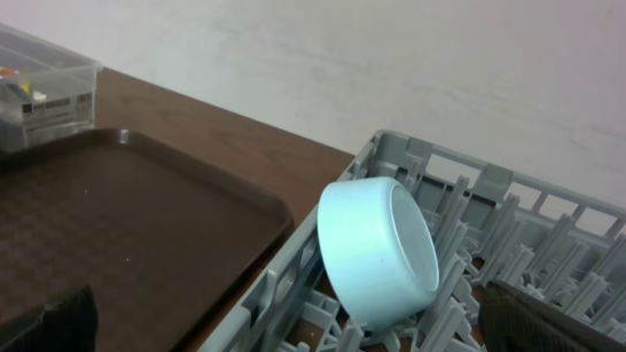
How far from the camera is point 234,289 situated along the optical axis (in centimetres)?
32.5

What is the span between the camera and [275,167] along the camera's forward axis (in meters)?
0.538

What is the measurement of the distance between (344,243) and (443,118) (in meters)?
0.390

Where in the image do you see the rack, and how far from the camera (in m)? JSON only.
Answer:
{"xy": [306, 319], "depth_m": 0.309}

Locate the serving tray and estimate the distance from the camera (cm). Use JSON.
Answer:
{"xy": [101, 226], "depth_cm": 34.6}

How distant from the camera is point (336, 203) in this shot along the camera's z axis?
0.894 ft

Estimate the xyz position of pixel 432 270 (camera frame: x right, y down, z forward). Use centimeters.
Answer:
(9.0, 7.1, 28.7)

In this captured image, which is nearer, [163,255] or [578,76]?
[163,255]

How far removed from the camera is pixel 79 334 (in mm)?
81

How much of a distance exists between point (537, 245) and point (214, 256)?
372 mm

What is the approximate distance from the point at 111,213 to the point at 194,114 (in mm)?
314

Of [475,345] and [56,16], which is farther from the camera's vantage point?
[56,16]

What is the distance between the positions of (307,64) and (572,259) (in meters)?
0.442

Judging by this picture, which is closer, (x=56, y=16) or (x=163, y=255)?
(x=163, y=255)

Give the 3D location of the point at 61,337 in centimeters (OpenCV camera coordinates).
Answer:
(-5.3, 3.4, 7.4)

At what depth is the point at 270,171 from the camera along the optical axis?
527 mm

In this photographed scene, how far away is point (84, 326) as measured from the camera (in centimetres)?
8.2

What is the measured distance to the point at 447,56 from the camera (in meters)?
0.540

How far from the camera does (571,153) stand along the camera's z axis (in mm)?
536

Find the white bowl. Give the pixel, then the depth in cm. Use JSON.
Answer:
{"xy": [381, 249], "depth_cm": 24.7}
